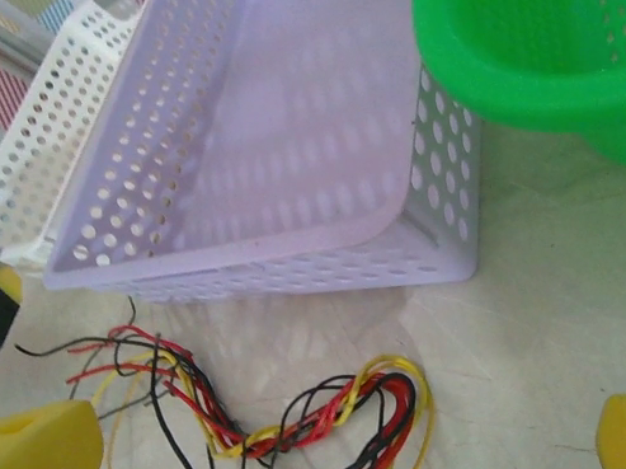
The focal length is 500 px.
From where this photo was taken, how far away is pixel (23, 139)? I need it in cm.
51.7 cm
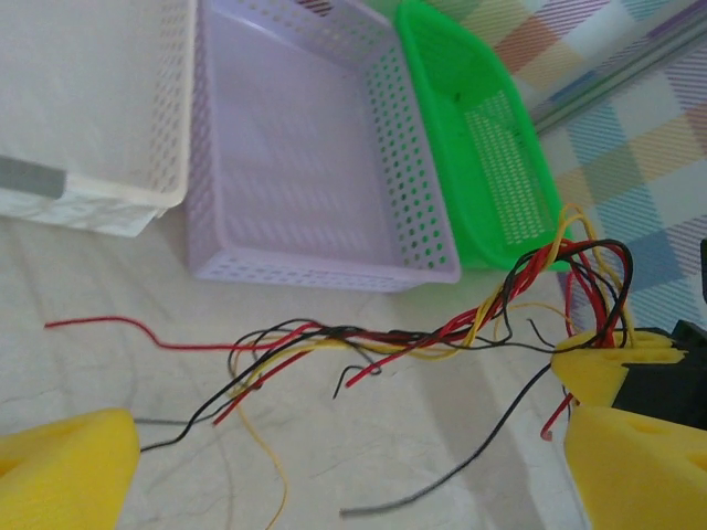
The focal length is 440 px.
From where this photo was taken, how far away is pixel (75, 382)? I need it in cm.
27.1 cm
